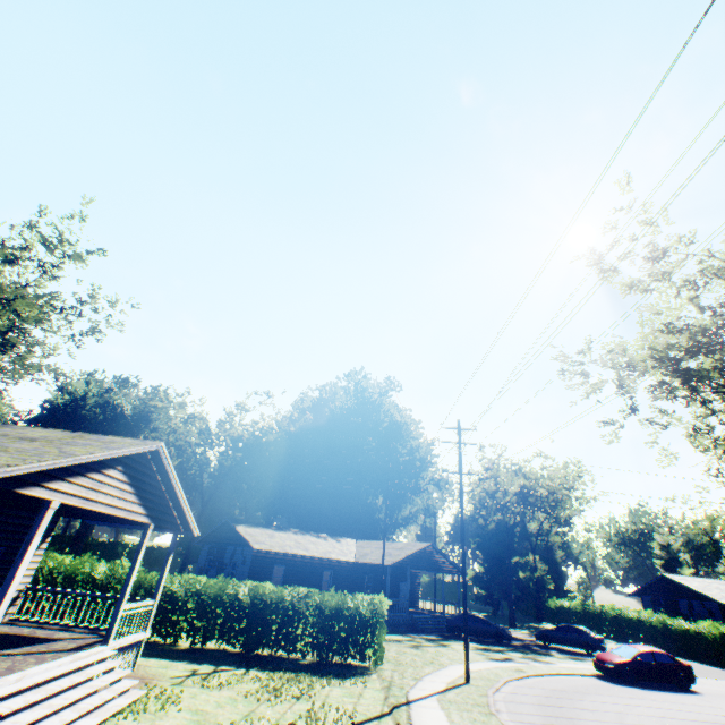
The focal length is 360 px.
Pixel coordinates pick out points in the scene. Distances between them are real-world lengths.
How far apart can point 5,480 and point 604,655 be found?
93.2 ft

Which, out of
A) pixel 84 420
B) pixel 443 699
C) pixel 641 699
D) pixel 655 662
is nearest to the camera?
pixel 443 699

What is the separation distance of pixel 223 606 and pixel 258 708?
23.7 feet

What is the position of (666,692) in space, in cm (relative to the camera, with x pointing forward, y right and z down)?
(1817, 1525, 1655)

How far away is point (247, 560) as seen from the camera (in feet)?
92.2

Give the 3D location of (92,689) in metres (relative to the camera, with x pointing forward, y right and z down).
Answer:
(9.02, -6.72, 8.13)

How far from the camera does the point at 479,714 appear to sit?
39.0 ft

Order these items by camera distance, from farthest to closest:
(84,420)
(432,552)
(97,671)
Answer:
(84,420) → (432,552) → (97,671)

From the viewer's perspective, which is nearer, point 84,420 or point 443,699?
point 443,699

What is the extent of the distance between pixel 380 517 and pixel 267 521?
48.7 feet

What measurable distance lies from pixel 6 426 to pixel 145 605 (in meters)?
8.07

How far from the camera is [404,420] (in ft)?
201

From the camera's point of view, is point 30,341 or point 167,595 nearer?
point 167,595

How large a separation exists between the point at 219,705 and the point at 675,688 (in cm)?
2400

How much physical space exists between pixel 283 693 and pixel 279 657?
5.16 metres

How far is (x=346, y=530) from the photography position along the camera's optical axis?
159ft

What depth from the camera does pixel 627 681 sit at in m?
19.2

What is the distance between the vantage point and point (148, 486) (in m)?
12.2

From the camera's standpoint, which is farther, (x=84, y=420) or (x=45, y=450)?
(x=84, y=420)

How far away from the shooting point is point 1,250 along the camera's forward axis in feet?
91.5

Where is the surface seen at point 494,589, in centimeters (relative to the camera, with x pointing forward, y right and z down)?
(5500, 2002, 3446)

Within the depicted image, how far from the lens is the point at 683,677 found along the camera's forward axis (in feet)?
64.0

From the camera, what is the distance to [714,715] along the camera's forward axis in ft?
49.6
